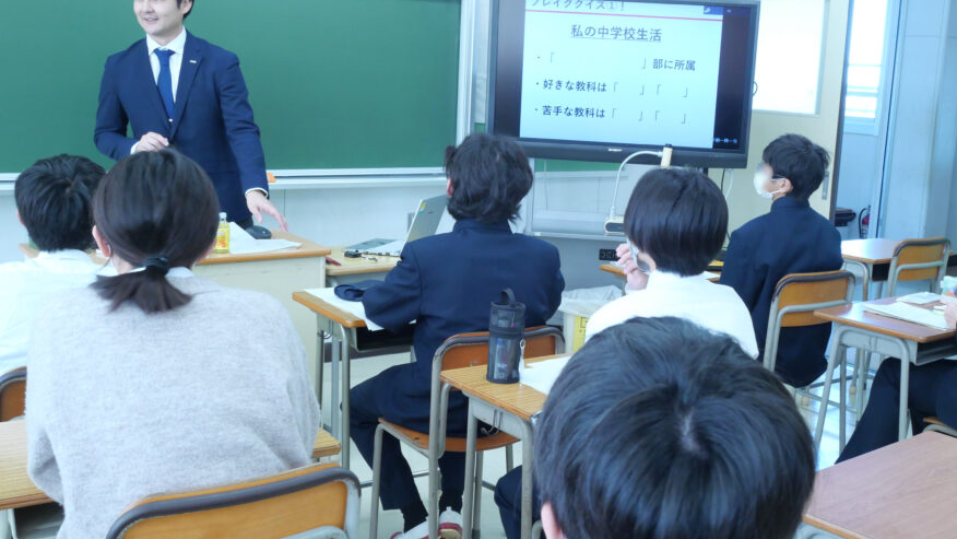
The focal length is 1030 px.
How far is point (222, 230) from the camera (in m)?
3.438
